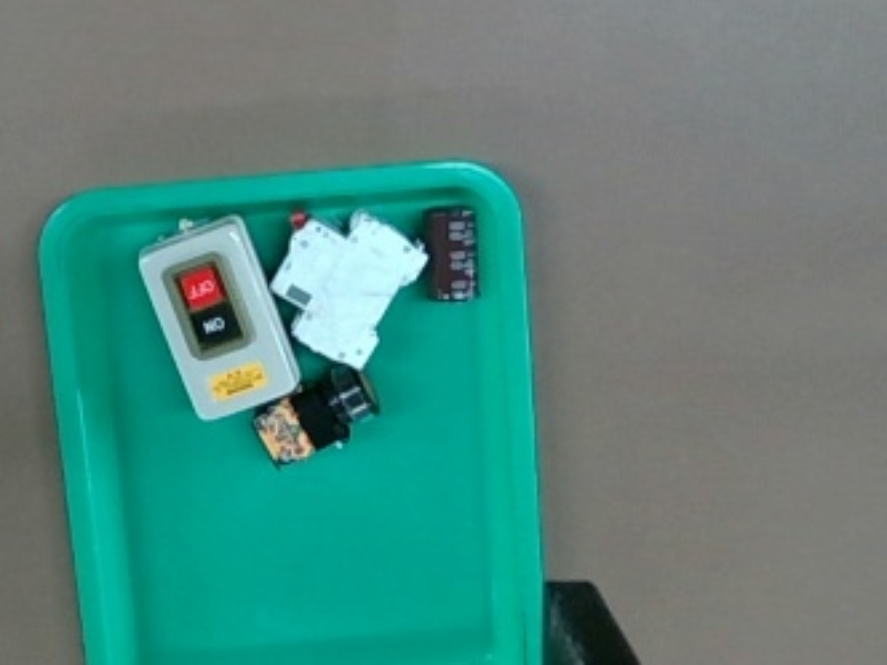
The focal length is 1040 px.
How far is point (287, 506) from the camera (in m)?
0.61
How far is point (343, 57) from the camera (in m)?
0.58
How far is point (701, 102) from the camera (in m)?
0.58
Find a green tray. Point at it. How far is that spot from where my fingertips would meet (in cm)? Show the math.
Where the fingertips would meet: at (242, 605), depth ≈ 16.4 cm
Green tray: at (348, 591), depth ≈ 61.7 cm
Ahead = object depth − fingertip depth = 61.7 − 16.4 = 45.3 cm
Right of the fingertips ≈ 3.5 cm
Down from the fingertips ≈ 16.3 cm
Straight-line distance = √(ahead² + right² + down²) = √(45.3² + 3.5² + 16.3²) = 48.3 cm
